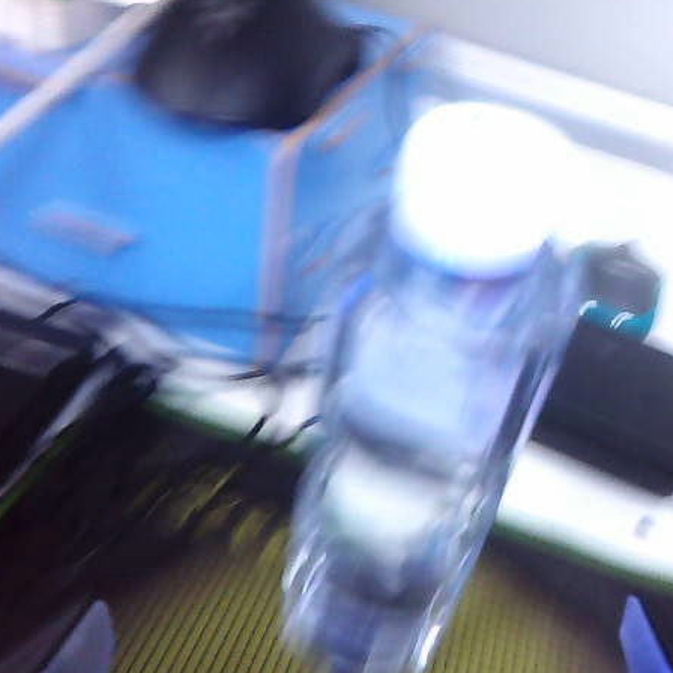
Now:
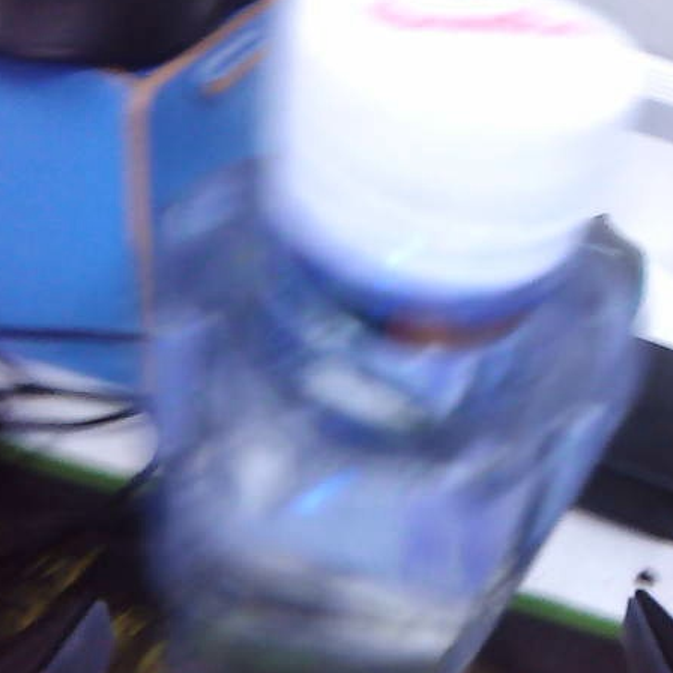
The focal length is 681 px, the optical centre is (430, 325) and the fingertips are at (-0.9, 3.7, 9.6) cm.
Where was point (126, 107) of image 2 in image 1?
[275, 156]
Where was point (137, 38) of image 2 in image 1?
[281, 108]
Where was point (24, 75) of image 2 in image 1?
[203, 133]
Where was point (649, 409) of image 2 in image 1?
[652, 396]
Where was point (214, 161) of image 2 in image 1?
[332, 192]
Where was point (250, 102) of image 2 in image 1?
[355, 150]
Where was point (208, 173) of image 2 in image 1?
[328, 201]
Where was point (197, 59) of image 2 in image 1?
[322, 121]
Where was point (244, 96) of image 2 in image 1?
[351, 146]
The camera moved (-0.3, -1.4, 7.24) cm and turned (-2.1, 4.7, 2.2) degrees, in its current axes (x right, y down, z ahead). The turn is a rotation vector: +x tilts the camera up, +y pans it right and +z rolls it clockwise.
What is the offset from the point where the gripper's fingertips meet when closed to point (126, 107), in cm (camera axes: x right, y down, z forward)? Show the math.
Same point in image 1: (275, 156)
Lens distortion: small
Without the rotation = (275, 156) rotated by (2.1, -4.7, -2.2) degrees = (206, 132)
Parallax in x = 206 - 126 = 80 px
Pixels from centre = 206 - 430 = -224 px
Depth = (focal length * move right - pixels from centre * move ahead) / parallax = (681 * (-0.3) - (-224) * 7.24) / 80 = (-204.3 - (-1621.76)) / 80 = 1417.46 / 80 = 17.7 cm
Right of the camera = (x - centre x) * depth / focal length = (126 - 430) * 17.7 / 681 = -7.9 cm
Down from the camera = (y - centre y) * depth / focal length = (107 - 325) * 17.7 / 681 = -5.7 cm
From the fingertips = (right, down, depth) - fingertips = (-7.9, -5.7, 17.7) - (-0.9, 3.7, 9.6) = (-7.0, -9.4, 8.1) cm
Between the fingers? no
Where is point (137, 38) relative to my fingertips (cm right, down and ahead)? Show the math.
Same point in image 1: (281, 108)
Lens distortion: small
Without the rotation = (281, 108) rotated by (2.1, -4.7, -2.2) degrees = (210, 82)
Parallax in x = 210 - 137 = 73 px
Pixels from centre = 210 - 430 = -220 px
Depth = (focal length * move right - pixels from centre * move ahead) / parallax = (681 * (-0.3) - (-220) * 7.24) / 73 = (-204.3 - (-1592.8)) / 73 = 1388.5 / 73 = 19.0 cm
Right of the camera = (x - centre x) * depth / focal length = (137 - 430) * 19.0 / 681 = -8.2 cm
Down from the camera = (y - centre y) * depth / focal length = (38 - 325) * 19.0 / 681 = -8.0 cm
From the fingertips = (right, down, depth) - fingertips = (-8.2, -8.0, 19.0) - (-0.9, 3.7, 9.6) = (-7.3, -11.7, 9.4) cm
Between the fingers? no
